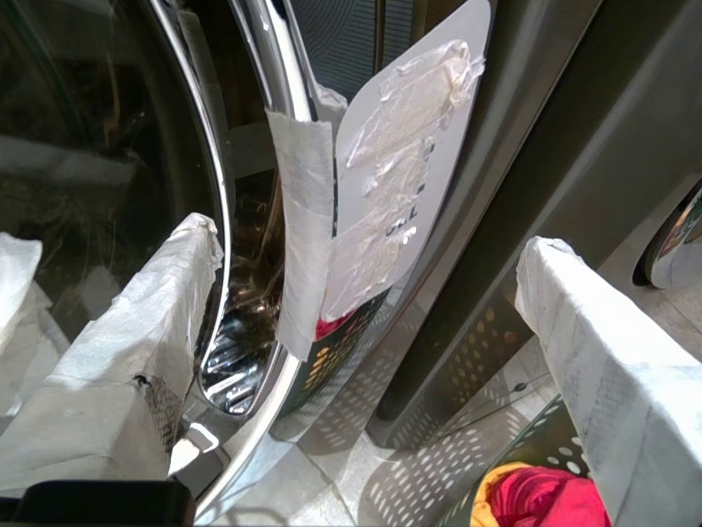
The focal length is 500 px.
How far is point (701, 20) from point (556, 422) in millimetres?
397

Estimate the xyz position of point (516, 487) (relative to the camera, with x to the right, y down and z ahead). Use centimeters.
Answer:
(17.7, 24.1, 54.1)

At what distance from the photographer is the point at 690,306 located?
2.947ft

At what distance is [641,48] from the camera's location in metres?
0.18

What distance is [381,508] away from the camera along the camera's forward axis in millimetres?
606

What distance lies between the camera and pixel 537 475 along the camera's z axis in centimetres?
53.9

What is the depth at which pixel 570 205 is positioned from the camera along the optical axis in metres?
0.25

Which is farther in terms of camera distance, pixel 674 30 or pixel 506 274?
pixel 506 274

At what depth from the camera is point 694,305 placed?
0.90 m

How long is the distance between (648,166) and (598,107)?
5.7 centimetres

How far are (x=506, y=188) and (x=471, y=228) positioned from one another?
4.3 centimetres

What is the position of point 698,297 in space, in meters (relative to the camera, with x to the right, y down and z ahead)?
(0.621, 0.060, 0.919)

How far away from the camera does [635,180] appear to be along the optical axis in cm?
24.1

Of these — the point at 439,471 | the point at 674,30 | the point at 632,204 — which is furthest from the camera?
the point at 439,471

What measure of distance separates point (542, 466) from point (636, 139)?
43.6cm

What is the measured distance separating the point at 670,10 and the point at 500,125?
64mm

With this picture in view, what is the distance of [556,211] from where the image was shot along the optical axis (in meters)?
0.25

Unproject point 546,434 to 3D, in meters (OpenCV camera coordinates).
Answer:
(0.195, 0.172, 0.507)

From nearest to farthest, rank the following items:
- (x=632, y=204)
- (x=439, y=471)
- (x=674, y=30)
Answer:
(x=674, y=30), (x=632, y=204), (x=439, y=471)

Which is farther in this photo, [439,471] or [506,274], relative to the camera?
[439,471]

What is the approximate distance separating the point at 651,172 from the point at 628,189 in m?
0.01

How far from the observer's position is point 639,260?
1.120 feet

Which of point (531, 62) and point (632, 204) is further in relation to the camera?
point (632, 204)
